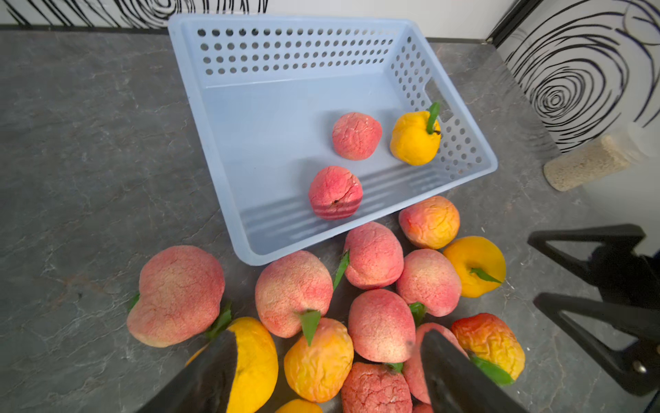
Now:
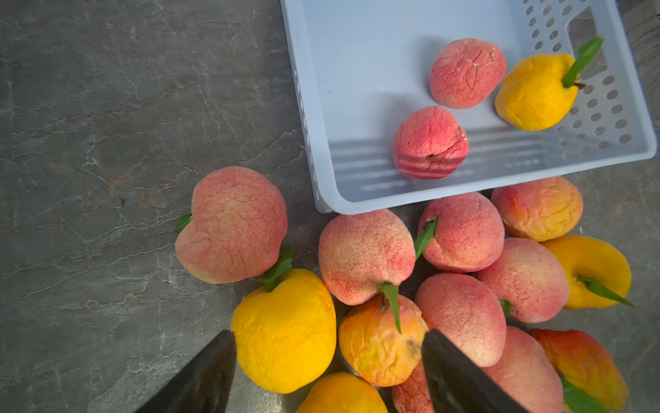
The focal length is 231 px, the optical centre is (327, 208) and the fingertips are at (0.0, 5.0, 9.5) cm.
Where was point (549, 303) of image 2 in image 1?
[444, 296]
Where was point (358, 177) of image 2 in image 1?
[284, 230]
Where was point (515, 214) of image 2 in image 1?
[413, 231]
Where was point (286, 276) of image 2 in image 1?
[227, 326]
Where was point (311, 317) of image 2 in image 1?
[246, 353]
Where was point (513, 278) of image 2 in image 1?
[416, 282]
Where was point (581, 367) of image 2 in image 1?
[485, 342]
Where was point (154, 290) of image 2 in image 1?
[113, 369]
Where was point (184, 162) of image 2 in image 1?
[135, 250]
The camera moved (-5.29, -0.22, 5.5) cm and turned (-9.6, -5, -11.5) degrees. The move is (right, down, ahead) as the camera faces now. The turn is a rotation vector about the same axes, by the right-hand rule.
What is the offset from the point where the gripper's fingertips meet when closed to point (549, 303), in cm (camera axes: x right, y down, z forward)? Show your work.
Same point in image 1: (444, 296)
Lens distortion: small
With the camera's turn undone = (444, 296) rotated by (9.6, 5, 11.5) degrees = (447, 280)
Disparity in x = 447 − 549 = -102 px
Pixels from centre = 447 − 327 = 120 px
Depth = (focal length × move right − pixels from centre × move ahead) ÷ disparity = (231 × (-5.29) − 120 × 5.5) ÷ (-102) = (-1221.99 − 660) ÷ (-102) = -1881.99 ÷ (-102) = 18.5 cm
Right of the camera ≈ 17.8 cm
Down from the camera ≈ 7.1 cm
Offset = (right, down, depth) − fingertips = (17.8, 7.1, 18.5) − (0.0, 5.0, 9.5) = (17.8, 2.1, 9.0) cm
Would the fingertips close on that exact spot? no
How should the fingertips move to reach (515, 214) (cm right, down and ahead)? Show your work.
Same point in image 1: (413, 231)
Lens distortion: small
With the camera's turn undone = (413, 231) rotated by (9.6, 5, 11.5) degrees = (433, 212)
Disparity in x = 433 − 515 = -82 px
Pixels from centre = 433 − 327 = 106 px
Depth = (focal length × move right − pixels from centre × move ahead) ÷ disparity = (231 × (-5.29) − 106 × 5.5) ÷ (-82) = (-1221.99 − 583) ÷ (-82) = -1804.99 ÷ (-82) = 22.0 cm
Right of the camera = (x − centre x) × depth ÷ focal length = (515 − 327) × 22.0 ÷ 231 = 17.9 cm
Down from the camera = (y − centre y) × depth ÷ focal length = (214 − 208) × 22.0 ÷ 231 = 0.6 cm
Offset = (right, down, depth) − fingertips = (17.9, 0.6, 22.0) − (0.0, 5.0, 9.5) = (17.9, -4.4, 12.5) cm
Would the fingertips close on that exact spot? no
